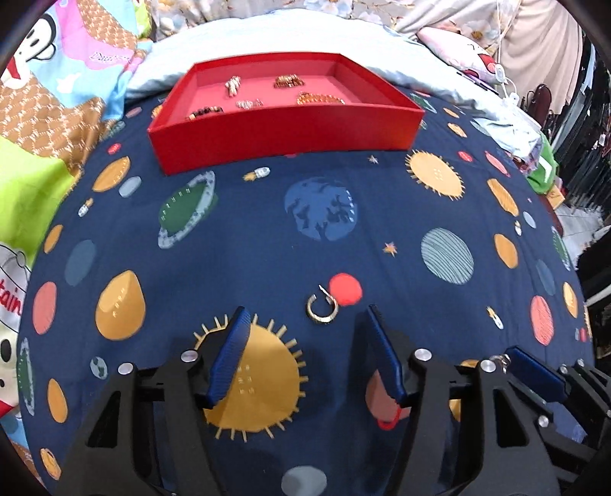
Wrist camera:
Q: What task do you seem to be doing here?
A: Picking up small jewellery, probably to put in the box
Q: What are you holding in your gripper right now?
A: Nothing
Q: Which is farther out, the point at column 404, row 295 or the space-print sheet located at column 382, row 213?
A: the space-print sheet located at column 382, row 213
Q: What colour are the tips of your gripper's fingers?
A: Blue
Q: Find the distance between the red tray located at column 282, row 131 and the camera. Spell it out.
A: seventeen centimetres
